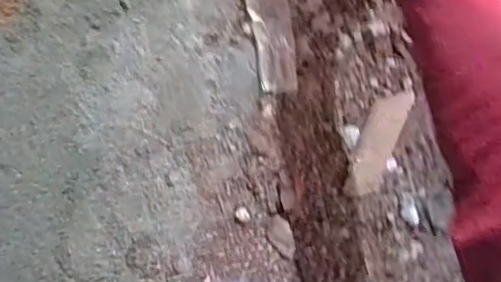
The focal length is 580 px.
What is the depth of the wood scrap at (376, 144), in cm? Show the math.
Endpoints: (399, 92), (355, 196)
Physical span ≈ 12.9 cm
Apparent span = √((399 - 355)² + (196 - 92)²) = 113 px
Distance = focal length × physical span / apparent span = 580 × 12.9 / 113 = 66.2 cm
